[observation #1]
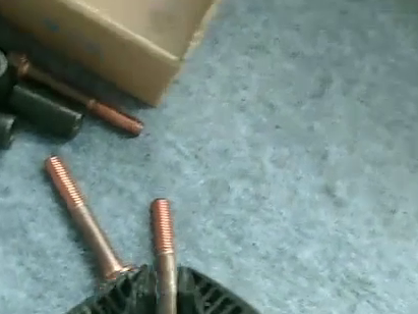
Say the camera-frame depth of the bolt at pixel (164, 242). 22.9 cm
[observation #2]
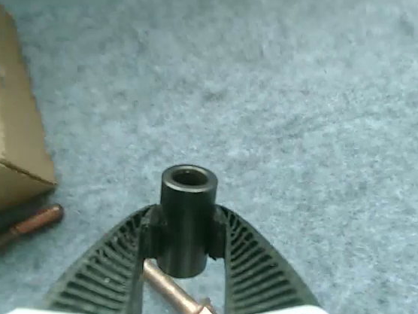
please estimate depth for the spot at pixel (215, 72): 22.3 cm
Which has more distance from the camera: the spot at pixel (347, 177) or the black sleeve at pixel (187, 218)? the spot at pixel (347, 177)
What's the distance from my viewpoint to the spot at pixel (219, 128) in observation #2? 21.1 cm
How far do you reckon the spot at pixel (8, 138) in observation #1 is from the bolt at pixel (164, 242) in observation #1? 9.0 cm
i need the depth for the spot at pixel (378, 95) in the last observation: 20.0 cm
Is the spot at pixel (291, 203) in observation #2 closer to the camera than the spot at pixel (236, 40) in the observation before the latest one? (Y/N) Y
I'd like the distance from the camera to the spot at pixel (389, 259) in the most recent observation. 17.5 cm
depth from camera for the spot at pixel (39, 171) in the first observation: 22.6 cm
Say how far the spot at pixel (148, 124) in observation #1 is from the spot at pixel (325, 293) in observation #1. 13.7 cm
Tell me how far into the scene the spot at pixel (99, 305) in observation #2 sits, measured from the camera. 8.0 cm
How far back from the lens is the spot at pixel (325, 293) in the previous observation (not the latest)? 25.6 cm
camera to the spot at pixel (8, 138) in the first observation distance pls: 21.6 cm
